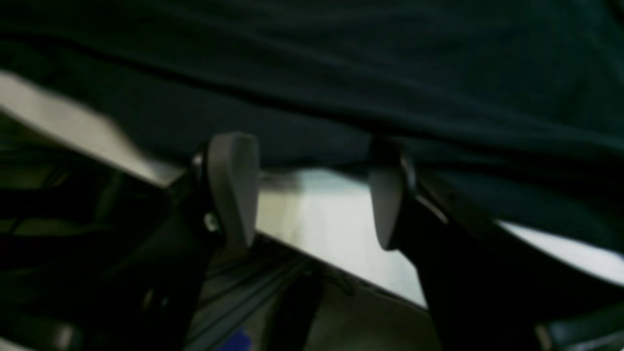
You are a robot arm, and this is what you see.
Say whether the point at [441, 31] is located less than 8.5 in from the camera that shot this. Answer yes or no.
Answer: yes
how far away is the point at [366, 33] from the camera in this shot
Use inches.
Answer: 6.8 in
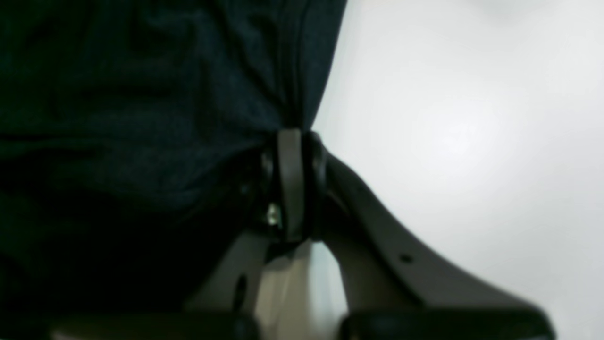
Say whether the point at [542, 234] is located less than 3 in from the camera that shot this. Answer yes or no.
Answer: no
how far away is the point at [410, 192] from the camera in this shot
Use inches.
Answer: 4.6 in
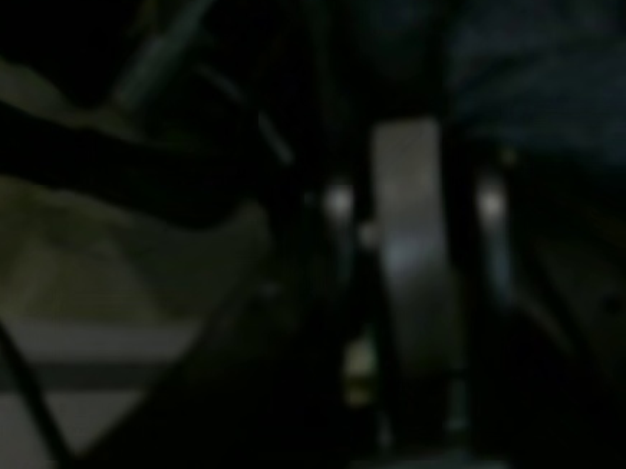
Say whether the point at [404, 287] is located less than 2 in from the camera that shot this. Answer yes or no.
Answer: no
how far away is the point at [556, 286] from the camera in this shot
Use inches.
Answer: 3.1 in
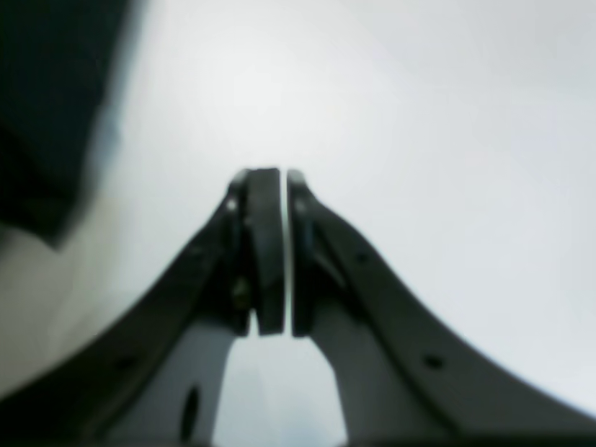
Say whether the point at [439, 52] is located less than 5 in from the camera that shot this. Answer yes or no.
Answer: no
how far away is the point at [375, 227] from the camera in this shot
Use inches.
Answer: 7.9 in
